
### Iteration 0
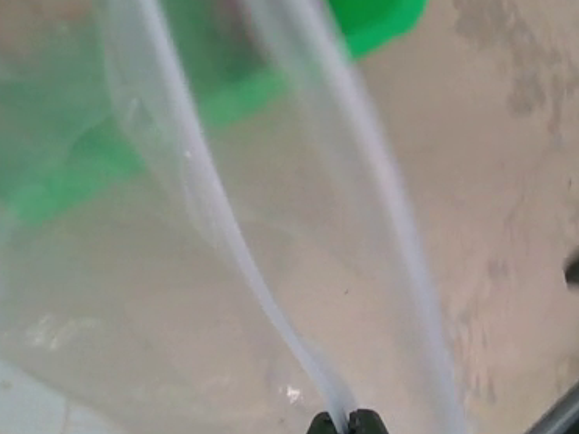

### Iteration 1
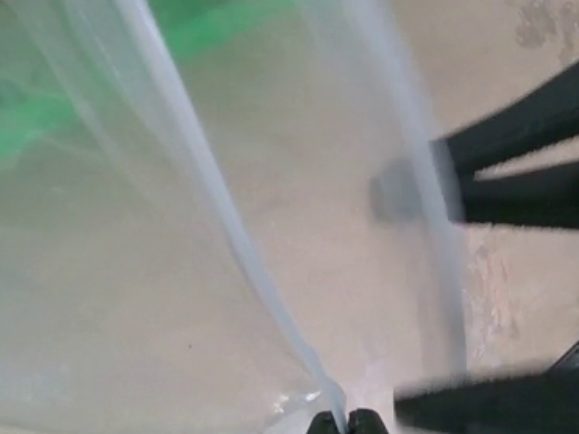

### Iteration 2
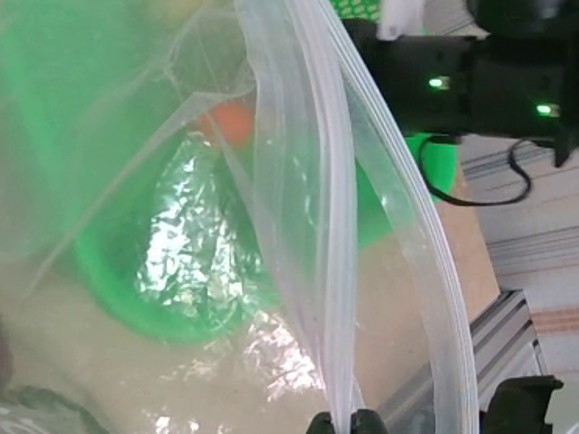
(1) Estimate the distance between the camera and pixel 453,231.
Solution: By my estimate, pixel 453,231 is 69.9 cm from the camera.
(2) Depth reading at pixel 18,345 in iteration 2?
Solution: Looking through the camera, pixel 18,345 in iteration 2 is about 32.1 cm away.
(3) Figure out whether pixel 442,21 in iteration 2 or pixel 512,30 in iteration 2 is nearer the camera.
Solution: Of pixel 512,30 in iteration 2 and pixel 442,21 in iteration 2, the shallower in depth is pixel 512,30 in iteration 2.
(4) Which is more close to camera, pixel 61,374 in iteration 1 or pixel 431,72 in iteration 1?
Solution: When pixel 61,374 in iteration 1 and pixel 431,72 in iteration 1 are compared by distance to the camera, the closer is pixel 61,374 in iteration 1.
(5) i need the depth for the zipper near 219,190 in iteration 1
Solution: Measured from the camera, the zipper near 219,190 in iteration 1 is 36.0 cm away.
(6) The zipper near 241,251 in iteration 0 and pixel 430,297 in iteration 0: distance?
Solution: Going straight from the zipper near 241,251 in iteration 0 to pixel 430,297 in iteration 0 covers 15.6 cm.
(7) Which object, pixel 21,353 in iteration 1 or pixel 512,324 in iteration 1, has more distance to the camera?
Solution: When pixel 21,353 in iteration 1 and pixel 512,324 in iteration 1 are compared by camera distance, the farther is pixel 512,324 in iteration 1.
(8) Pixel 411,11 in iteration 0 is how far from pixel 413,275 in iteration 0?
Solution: Measured point to point, pixel 413,275 in iteration 0 and pixel 411,11 in iteration 0 are 17.7 cm apart.
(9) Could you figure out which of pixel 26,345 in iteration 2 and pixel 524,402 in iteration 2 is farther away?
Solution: Between pixel 26,345 in iteration 2 and pixel 524,402 in iteration 2, the object deeper in the scene is pixel 524,402 in iteration 2.
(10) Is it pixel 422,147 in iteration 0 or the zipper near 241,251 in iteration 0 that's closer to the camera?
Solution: Between the zipper near 241,251 in iteration 0 and pixel 422,147 in iteration 0, the nearer to the camera turns out to be the zipper near 241,251 in iteration 0.
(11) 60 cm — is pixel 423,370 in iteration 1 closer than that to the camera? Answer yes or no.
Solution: Yes
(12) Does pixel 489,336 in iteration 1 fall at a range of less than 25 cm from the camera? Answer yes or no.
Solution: No
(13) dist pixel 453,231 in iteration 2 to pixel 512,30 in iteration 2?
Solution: distance from pixel 453,231 in iteration 2 to pixel 512,30 in iteration 2 is roughly 42.2 cm
